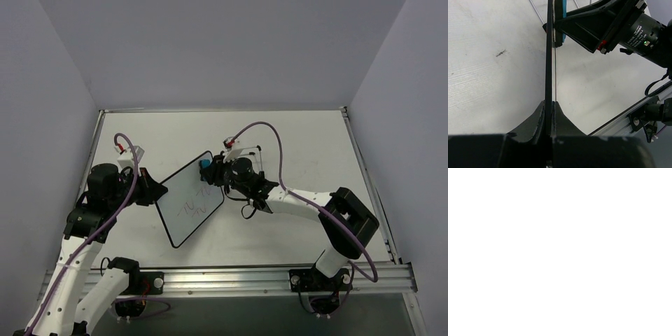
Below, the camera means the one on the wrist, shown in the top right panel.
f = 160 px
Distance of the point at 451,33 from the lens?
31.8 centimeters

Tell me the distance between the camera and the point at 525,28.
40.2 centimeters

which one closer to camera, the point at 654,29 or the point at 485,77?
the point at 654,29

